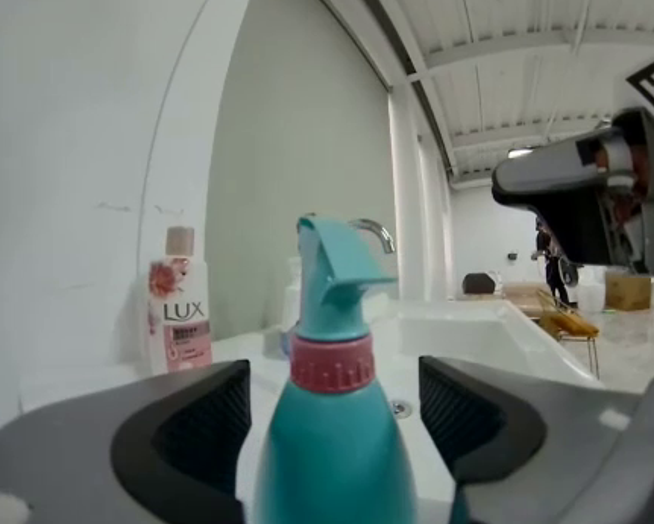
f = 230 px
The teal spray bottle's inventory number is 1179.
1. Point 422,340 and the pink LUX bottle near 178,313: distance, in inches? Leave out the unit.
25.8
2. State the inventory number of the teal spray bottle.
The teal spray bottle's inventory number is 1179.
3. what is distance of the pink LUX bottle near 178,313 to the camera
Answer in inches. Leave out the unit.
8.6
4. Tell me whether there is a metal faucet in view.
Yes, there is.
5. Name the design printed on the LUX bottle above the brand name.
Reddish-pink flowers.
6. Depth difference? point 331,76 vs. point 299,44. Answer in inches. Leave out the unit.
8.1
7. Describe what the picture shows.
A teal spray bottle stands between two dark gripper fingers in front of a white sink, with a LUX bottle to the left and a large white room behind.
8. Are the camera and point 418,146 less than 30 inches apart? Yes or no?
no
